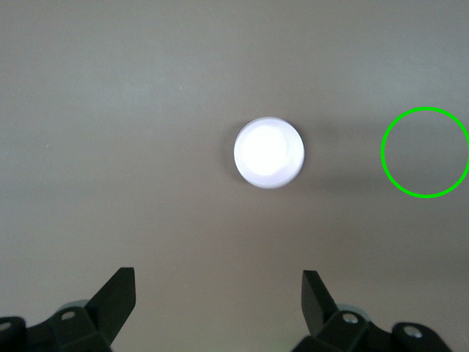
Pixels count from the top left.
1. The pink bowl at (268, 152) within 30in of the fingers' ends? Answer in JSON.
{"estimate": true}
